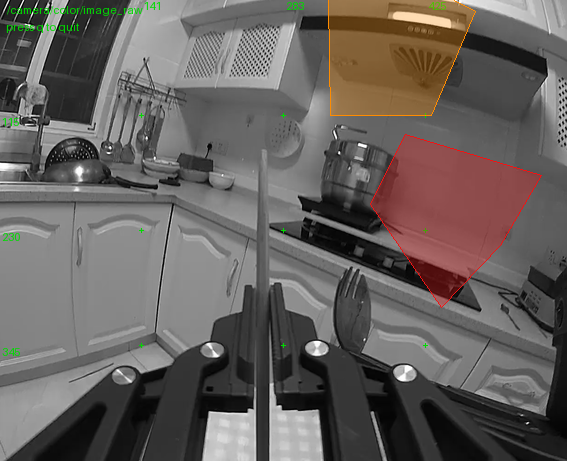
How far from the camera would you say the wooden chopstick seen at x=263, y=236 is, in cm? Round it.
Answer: 14 cm.
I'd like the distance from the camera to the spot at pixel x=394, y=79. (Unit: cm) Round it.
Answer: 110 cm.
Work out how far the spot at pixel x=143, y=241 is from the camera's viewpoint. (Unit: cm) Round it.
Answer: 104 cm.
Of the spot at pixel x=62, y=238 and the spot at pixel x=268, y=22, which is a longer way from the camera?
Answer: The spot at pixel x=268, y=22.
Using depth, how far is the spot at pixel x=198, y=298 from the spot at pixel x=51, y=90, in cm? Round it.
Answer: 127 cm.
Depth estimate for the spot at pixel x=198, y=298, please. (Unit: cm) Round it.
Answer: 108 cm.
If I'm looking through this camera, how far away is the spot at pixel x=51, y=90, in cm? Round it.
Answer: 94 cm.
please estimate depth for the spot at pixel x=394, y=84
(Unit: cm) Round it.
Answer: 115 cm.
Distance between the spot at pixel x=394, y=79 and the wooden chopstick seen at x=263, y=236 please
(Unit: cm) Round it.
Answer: 129 cm.
